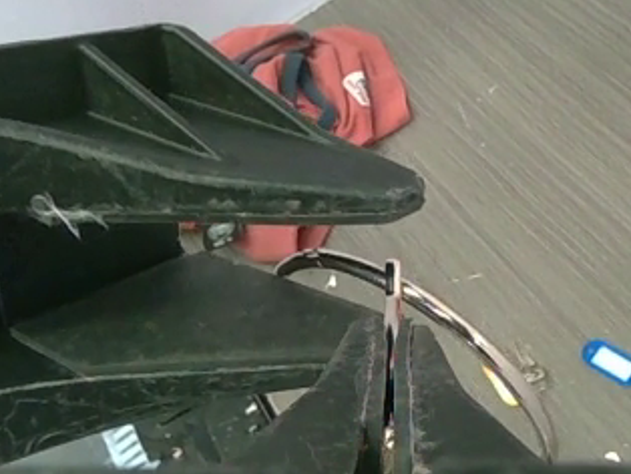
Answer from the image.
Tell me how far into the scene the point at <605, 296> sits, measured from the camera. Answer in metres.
roughly 0.603 m

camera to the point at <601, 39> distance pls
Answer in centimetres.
roughly 73.7 cm

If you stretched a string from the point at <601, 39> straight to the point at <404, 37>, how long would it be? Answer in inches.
roughly 8.0 in

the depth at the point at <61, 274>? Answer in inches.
roughly 7.2 in

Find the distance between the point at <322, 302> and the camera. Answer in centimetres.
roughly 18.0 cm

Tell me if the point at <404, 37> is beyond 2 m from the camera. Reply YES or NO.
NO

